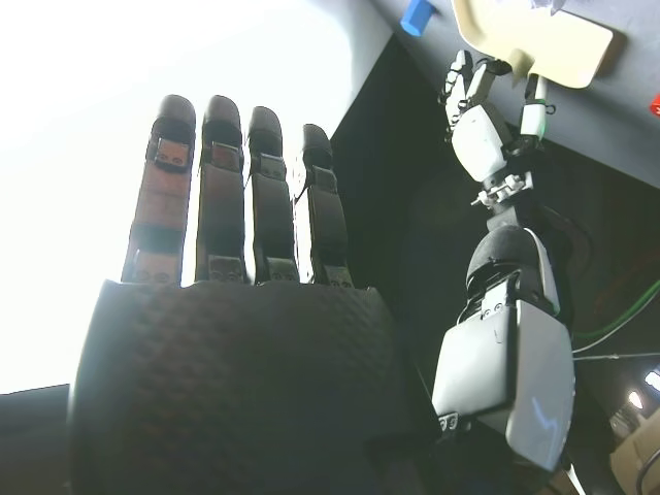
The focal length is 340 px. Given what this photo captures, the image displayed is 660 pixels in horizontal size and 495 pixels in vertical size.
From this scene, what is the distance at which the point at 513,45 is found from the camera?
0.436 m

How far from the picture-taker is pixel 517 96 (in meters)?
0.592

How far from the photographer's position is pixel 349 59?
0.603 meters

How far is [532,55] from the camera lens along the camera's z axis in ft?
1.406

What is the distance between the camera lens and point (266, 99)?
55.4cm

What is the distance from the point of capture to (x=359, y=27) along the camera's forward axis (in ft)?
1.917

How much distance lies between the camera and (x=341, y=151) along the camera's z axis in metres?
0.683

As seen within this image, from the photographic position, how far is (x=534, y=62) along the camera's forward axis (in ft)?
1.431
